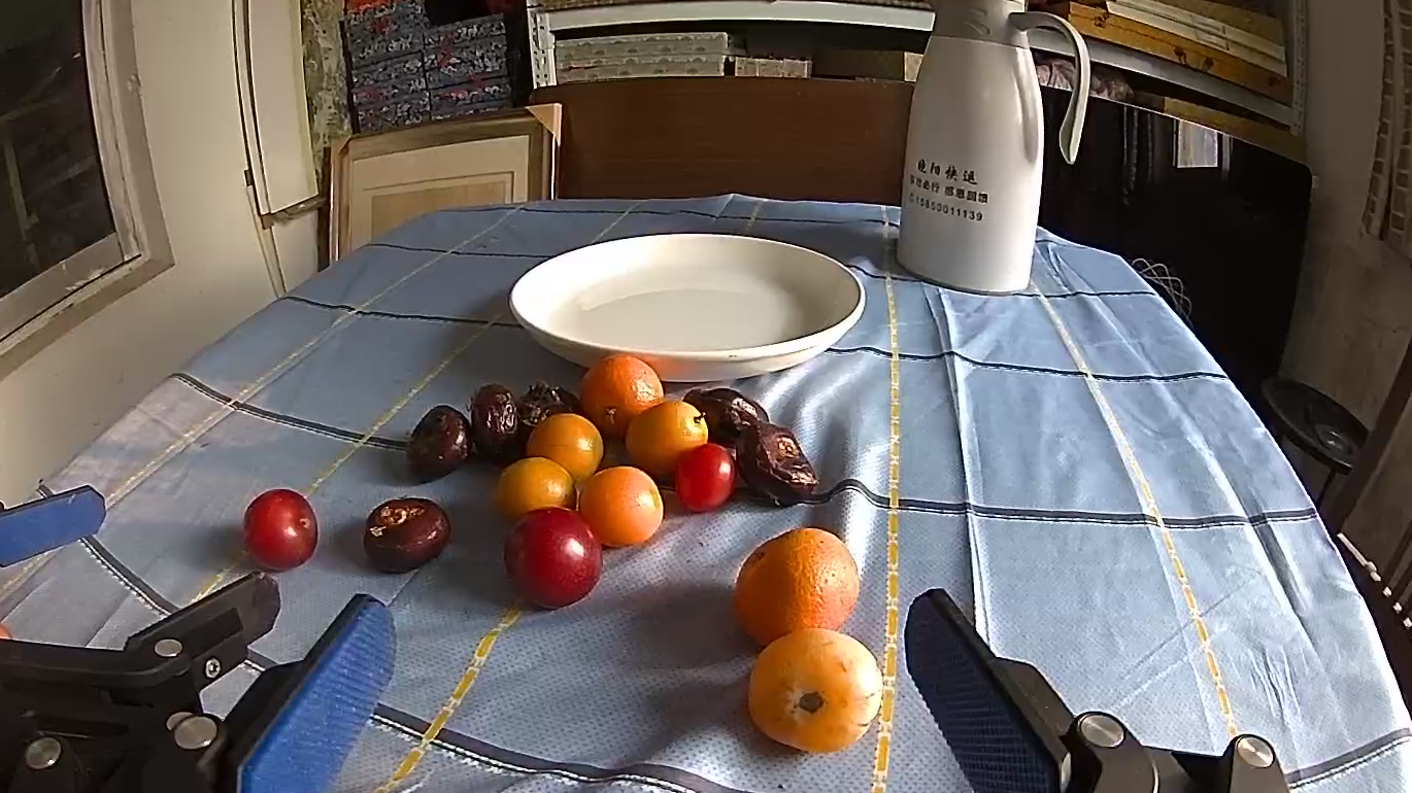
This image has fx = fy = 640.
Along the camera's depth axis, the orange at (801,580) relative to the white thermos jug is closer.
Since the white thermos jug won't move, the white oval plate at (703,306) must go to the right in the image to meet it.
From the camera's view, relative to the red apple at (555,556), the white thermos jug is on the right.
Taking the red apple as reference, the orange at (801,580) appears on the right side in the photo.
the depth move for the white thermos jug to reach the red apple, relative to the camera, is closer
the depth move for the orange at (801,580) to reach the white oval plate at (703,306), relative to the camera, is farther
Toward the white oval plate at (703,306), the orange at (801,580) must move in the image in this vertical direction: up.
